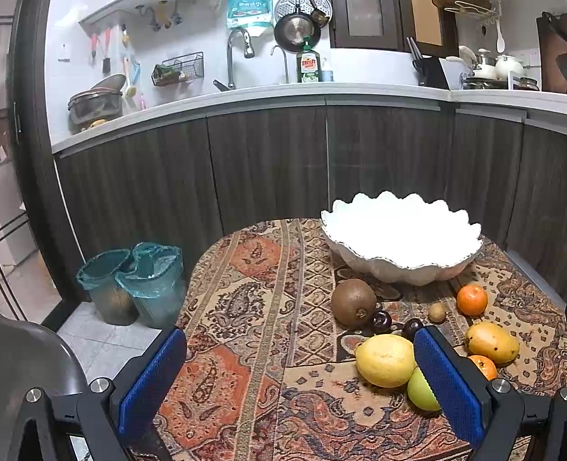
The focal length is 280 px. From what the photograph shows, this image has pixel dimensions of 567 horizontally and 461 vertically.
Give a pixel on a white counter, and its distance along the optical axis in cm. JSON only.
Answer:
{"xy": [258, 95], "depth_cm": 80.4}

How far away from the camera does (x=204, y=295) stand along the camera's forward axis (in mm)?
399

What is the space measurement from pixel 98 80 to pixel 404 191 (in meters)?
1.56

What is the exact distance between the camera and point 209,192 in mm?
981

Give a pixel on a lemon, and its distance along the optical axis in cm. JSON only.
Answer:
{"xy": [385, 360], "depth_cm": 21.8}

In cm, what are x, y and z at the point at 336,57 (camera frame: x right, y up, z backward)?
(25.3, 88.1, -118.7)

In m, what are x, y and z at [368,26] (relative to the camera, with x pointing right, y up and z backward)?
(0.435, 1.116, -1.146)

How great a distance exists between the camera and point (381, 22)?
1118 millimetres

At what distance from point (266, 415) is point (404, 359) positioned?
140 millimetres

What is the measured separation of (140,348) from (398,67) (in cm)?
176.2

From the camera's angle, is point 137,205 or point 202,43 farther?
point 202,43

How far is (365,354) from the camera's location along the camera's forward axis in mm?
234

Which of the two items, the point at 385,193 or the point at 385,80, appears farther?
the point at 385,80

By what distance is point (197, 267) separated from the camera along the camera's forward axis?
479mm

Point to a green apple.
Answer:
(423, 390)

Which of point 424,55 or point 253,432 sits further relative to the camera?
point 424,55

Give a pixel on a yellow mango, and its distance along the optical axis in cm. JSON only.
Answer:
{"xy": [492, 341], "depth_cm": 21.9}

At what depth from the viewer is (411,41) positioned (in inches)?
40.66

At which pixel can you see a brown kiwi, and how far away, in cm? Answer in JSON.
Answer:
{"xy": [353, 303], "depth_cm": 30.8}

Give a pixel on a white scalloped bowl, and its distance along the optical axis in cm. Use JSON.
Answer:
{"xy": [402, 237], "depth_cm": 50.5}

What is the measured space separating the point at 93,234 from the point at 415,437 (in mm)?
1409

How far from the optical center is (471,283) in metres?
0.36

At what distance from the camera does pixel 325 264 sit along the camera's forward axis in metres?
0.46
